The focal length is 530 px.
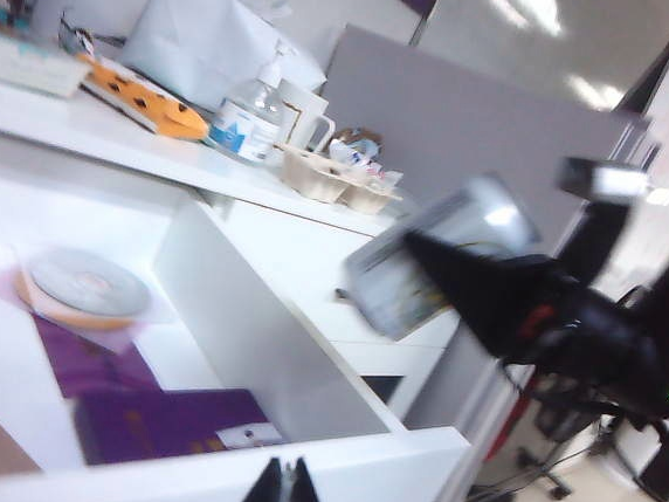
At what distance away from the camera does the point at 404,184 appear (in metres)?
1.183

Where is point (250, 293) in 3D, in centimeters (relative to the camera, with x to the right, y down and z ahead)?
(-8.1, 4.1, 51.4)

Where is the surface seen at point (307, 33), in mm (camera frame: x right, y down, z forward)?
(-67, -535, 1324)

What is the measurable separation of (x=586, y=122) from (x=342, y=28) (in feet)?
2.317

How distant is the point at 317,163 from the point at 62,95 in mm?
317

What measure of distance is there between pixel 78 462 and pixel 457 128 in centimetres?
94.1

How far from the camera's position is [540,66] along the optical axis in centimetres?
141.6

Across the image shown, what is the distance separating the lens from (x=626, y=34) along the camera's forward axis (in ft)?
4.511

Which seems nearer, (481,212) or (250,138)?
(481,212)

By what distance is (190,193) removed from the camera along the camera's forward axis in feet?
1.924

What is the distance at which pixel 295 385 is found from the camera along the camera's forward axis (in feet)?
1.478

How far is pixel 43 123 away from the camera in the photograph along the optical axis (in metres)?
0.472

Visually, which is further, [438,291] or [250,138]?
[250,138]

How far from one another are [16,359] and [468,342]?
2.693 feet

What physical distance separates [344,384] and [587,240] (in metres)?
0.206

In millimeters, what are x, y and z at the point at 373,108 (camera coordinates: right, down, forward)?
(93, -340, 1274)

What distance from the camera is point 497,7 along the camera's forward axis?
1.375m

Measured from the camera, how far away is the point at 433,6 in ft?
4.714

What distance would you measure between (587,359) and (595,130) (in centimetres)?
70.4

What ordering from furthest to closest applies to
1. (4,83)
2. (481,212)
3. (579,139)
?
(579,139)
(4,83)
(481,212)

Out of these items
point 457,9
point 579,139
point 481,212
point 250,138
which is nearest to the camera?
point 481,212

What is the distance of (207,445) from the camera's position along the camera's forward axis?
40.6 cm

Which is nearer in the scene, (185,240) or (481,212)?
(481,212)
